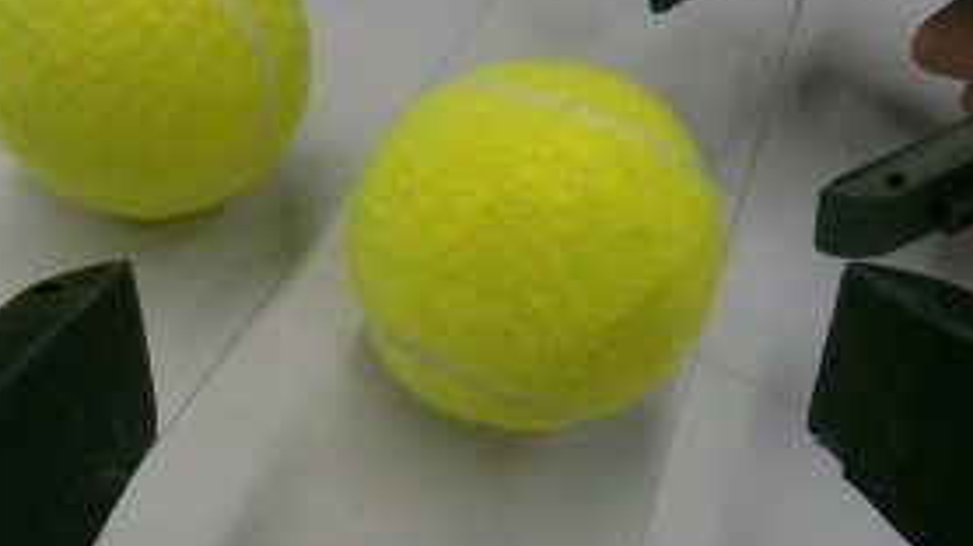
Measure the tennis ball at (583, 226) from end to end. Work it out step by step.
True size ≈ 5.9 cm
Opposite edges: (361, 301), (707, 186)
Size in pixels = √((707 − 361)² + (301 − 186)²) = 365 px
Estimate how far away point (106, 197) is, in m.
0.144
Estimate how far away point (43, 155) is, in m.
0.135
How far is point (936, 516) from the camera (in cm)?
7.6
